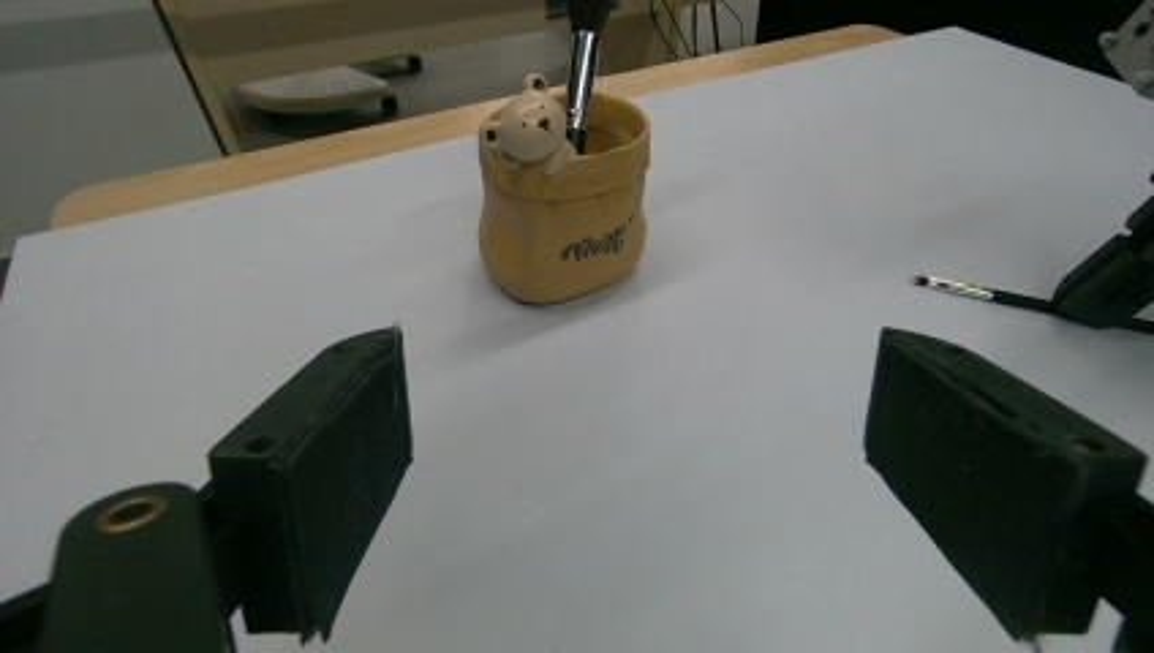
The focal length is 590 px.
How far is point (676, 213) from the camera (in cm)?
35.6
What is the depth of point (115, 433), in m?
0.240
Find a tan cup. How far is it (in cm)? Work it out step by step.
Pixel: (562, 221)
Edges: (485, 199), (640, 199)
Size in the image = 640 − 485 = 155 px
Actual size ≈ 7.2 cm
Depth = focal length × actual size ÷ size in the image = 590 × 7.2 ÷ 155 = 27.4 cm
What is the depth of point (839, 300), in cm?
29.8
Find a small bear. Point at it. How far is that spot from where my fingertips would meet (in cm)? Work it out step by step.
Where the fingertips would meet: at (628, 365), depth ≈ 11.4 cm
Small bear: at (523, 134), depth ≈ 22.8 cm
Forward = object depth − fingertip depth = 22.8 − 11.4 = 11.4 cm
Right of the fingertips ≈ -3.1 cm
Down from the fingertips ≈ -8.2 cm
Straight-line distance = √(forward² + right² + down²) = √(11.4² + (-3.1)² + (-8.2)²) = 14.4 cm
